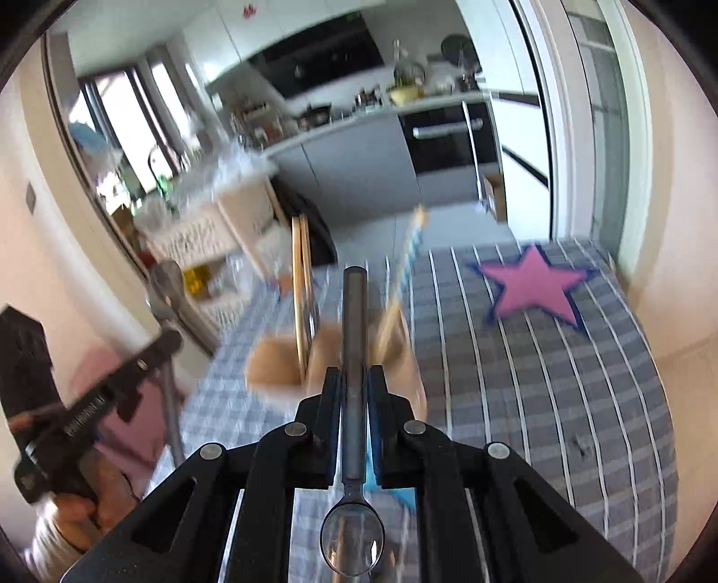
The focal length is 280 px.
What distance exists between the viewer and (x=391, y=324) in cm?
24.3

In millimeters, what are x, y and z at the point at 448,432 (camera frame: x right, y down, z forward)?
(107, 139, 267)

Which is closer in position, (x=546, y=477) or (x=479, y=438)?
(x=546, y=477)

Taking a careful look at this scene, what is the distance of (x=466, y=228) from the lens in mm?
1547

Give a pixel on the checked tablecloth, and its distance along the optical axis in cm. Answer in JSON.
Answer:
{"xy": [561, 395], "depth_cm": 23.6}

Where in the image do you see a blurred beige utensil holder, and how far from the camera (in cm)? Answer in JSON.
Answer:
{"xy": [274, 363], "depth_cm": 28.6}

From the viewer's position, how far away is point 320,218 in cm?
92.3

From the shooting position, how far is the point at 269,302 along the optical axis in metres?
0.60

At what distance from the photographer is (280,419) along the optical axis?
0.36 m

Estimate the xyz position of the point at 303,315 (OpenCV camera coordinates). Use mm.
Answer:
(-47, 8, 269)

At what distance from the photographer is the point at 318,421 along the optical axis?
8.6 cm

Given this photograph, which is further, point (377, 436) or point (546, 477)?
point (546, 477)

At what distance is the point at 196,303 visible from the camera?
87.5 cm

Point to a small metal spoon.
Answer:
[353, 314]

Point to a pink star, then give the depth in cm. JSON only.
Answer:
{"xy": [534, 287], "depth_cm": 36.3}

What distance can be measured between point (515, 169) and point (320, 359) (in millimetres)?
1224

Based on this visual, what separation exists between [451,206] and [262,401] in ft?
6.05

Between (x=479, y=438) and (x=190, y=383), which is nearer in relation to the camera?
(x=479, y=438)

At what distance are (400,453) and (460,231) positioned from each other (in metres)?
1.68

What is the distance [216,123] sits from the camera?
166.1 cm

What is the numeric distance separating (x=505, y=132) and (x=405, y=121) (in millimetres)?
745
